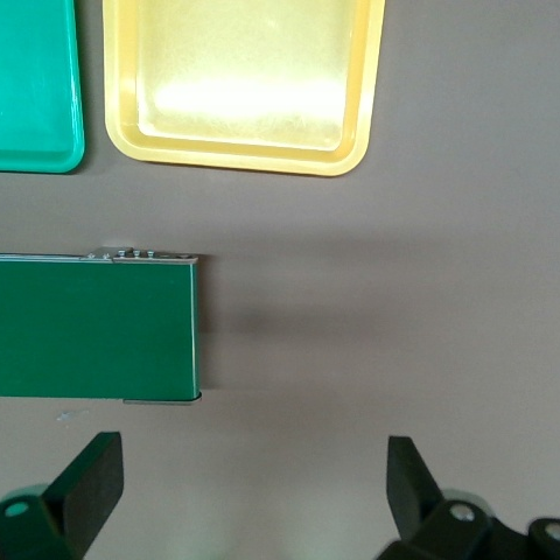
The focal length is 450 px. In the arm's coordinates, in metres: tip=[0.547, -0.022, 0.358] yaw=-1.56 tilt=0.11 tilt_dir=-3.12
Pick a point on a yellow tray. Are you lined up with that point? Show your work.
Yellow tray: at (245, 84)
Spot straight below the gripper: (275, 262)
Offset right in the picture ≈ -0.027 m
Offset up in the picture ≈ 0.188 m
Picture right, in the arm's axes = (cos(yaw), sin(yaw)) = (cos(-1.56), sin(-1.56)) = (0.011, -1.000)
Picture up, in the arm's axes = (-sin(yaw), cos(yaw)) = (1.000, 0.011)
Move = offset right × picture right + offset up × picture up = -0.027 × (0.011, -1.000) + 0.188 × (1.000, 0.011) = (0.188, 0.029) m
Goal = tip + move = (0.547, -0.022) + (0.188, 0.029) = (0.735, 0.007) m
Distance to move = √(0.188² + 0.029²) = 0.190 m
Lined up (within 0.02 m)? 0.190 ≥ 0.02, so no
